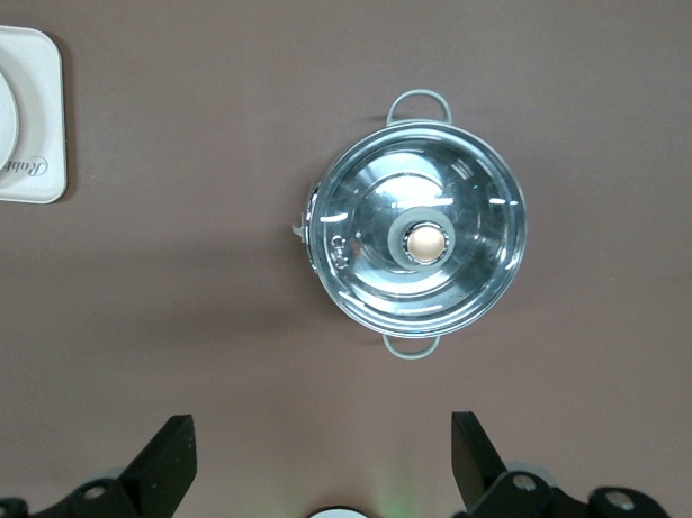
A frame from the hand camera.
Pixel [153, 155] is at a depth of 59.3 cm.
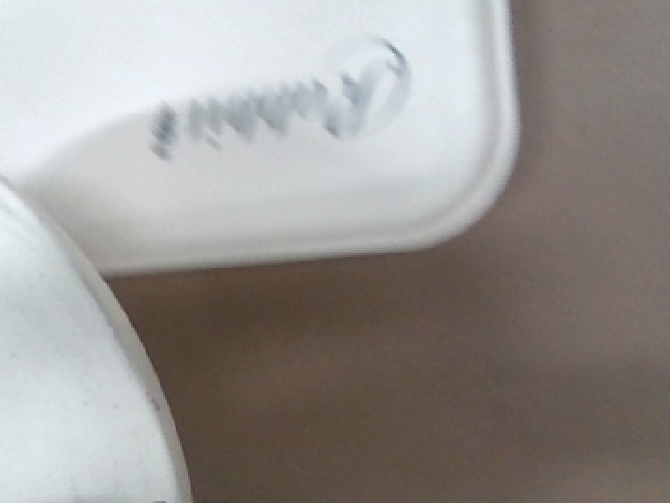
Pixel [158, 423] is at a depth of 15.2 cm.
